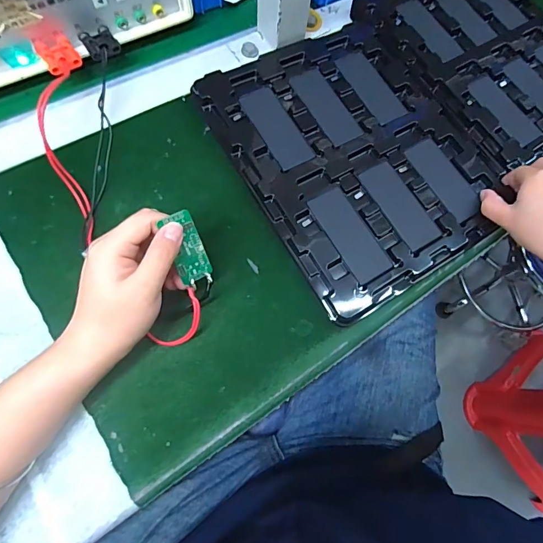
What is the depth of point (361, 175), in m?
0.380
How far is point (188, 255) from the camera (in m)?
0.290
